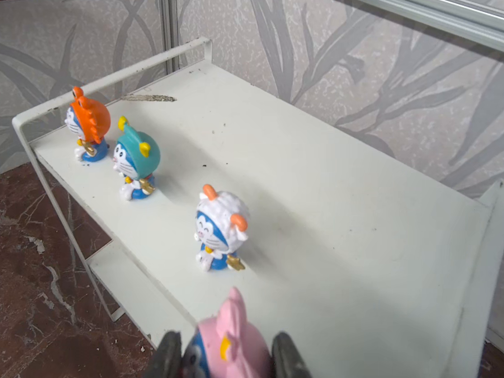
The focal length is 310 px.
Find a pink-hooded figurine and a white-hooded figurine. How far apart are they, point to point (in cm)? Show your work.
Pink-hooded figurine: pixel (226, 358), depth ~ 7.8 cm
White-hooded figurine: pixel (223, 213), depth ~ 15.0 cm
Gap in the image plane ~ 2.6 cm
Depth gap = 15.0 - 7.8 = 7.2 cm
Distance = sqrt(gap in the image plane**2 + depth gap**2) = sqrt(2.6**2 + 7.2**2) = 7.7 cm
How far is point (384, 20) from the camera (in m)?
0.446
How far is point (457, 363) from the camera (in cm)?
12.9
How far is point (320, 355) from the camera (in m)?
0.149
